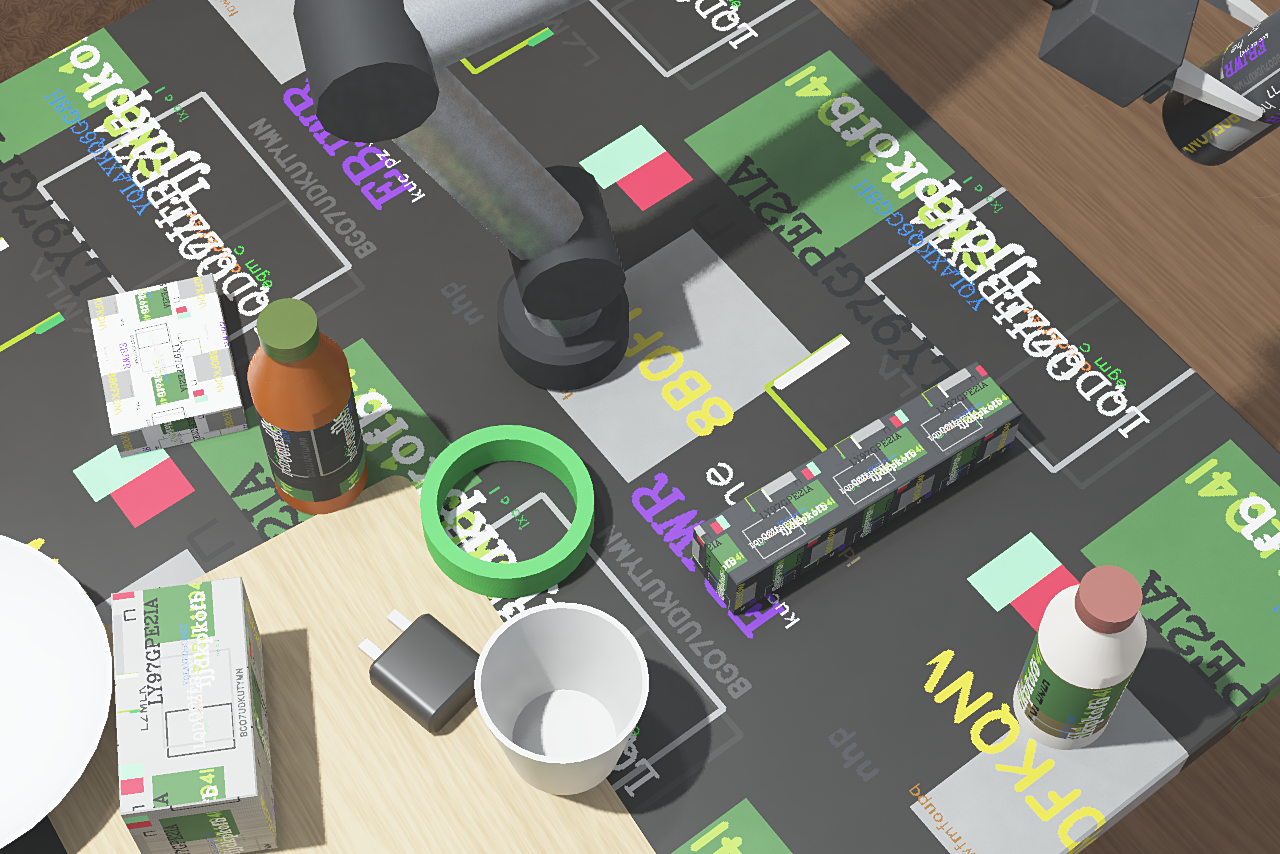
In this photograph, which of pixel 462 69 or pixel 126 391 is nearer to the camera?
pixel 126 391

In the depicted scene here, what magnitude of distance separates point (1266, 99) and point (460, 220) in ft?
1.52

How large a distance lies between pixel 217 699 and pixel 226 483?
0.591ft

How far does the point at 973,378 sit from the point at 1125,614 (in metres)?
0.22

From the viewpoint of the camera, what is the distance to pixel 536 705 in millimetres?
1176

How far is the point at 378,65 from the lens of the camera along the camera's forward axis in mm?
1003

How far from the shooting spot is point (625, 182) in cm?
135.2

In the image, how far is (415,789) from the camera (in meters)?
1.16

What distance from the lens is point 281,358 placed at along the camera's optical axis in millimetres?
1115

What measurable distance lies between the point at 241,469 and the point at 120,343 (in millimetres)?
99

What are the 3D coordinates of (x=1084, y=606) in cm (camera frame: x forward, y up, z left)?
(106.6, -8.5, -21.0)

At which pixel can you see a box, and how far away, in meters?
(854,487), 1.206 meters

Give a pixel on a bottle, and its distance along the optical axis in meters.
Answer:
(306, 410), 1.142 meters

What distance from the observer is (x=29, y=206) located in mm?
1338

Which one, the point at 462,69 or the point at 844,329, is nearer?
the point at 844,329

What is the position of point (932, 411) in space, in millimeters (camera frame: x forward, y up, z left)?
(1230, 8, -160)

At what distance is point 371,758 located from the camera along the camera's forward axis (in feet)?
3.82

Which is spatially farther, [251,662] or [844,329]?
[844,329]

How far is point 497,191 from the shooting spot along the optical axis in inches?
44.22
